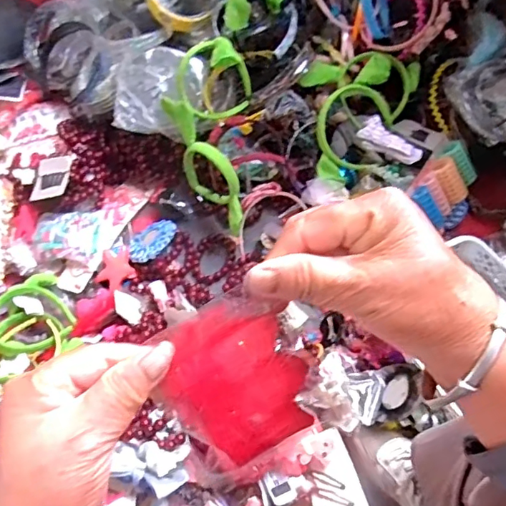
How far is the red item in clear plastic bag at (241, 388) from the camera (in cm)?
26.8
